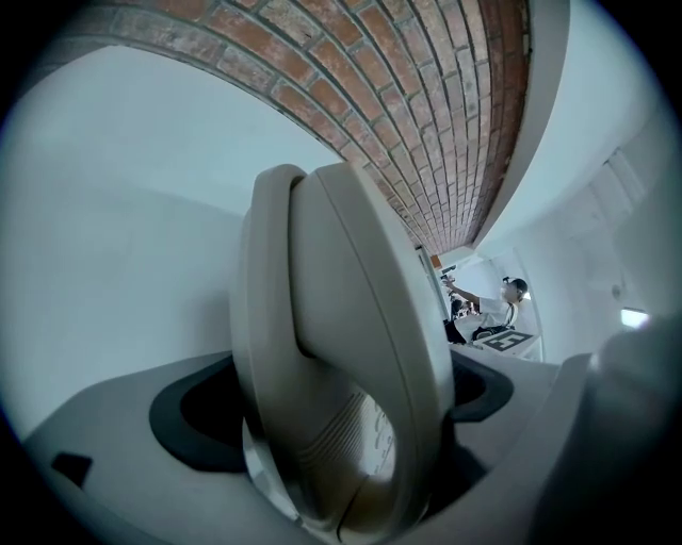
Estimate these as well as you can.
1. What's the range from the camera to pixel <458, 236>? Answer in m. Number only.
1.647
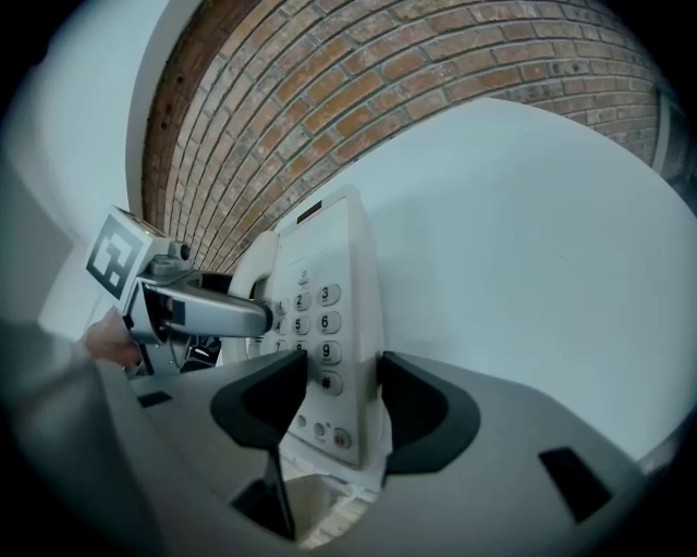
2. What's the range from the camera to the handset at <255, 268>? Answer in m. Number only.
0.140
